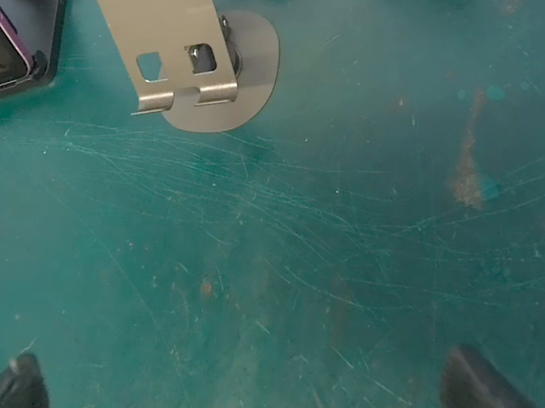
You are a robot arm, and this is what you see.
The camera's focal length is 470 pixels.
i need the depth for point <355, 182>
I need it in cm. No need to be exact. 24
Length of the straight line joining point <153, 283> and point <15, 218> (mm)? 114
